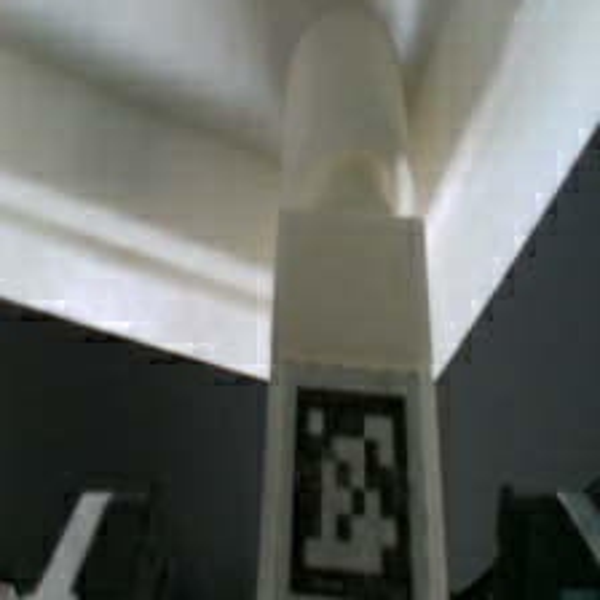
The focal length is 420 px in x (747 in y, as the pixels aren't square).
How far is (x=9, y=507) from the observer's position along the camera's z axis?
272 millimetres

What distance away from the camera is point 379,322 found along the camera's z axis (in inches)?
3.16

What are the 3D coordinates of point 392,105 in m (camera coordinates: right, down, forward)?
(0.021, -0.025, 0.099)

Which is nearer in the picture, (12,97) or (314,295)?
(314,295)

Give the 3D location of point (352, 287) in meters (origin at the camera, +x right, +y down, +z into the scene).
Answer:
(0.009, -0.001, 0.082)

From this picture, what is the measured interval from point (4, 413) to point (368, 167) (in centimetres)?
21.3

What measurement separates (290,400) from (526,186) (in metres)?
0.064

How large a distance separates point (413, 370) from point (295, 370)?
0.022 meters

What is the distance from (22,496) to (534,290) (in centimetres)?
29.1

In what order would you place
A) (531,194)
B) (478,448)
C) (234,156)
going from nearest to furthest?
(531,194), (234,156), (478,448)

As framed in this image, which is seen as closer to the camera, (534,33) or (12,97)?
(534,33)

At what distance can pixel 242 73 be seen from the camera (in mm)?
115

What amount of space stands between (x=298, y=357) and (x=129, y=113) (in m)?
0.072

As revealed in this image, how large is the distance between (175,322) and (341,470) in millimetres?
69

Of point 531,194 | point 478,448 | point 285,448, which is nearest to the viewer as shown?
point 285,448

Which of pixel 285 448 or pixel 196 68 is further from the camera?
pixel 196 68

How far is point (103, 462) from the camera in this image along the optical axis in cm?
23.9

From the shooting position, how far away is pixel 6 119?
106mm

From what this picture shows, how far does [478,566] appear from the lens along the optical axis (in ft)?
1.001

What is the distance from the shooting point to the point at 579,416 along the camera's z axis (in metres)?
0.206

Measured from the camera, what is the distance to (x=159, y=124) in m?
0.121

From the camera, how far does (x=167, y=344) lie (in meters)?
0.130

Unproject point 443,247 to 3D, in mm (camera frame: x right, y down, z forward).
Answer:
(36, -7, 109)
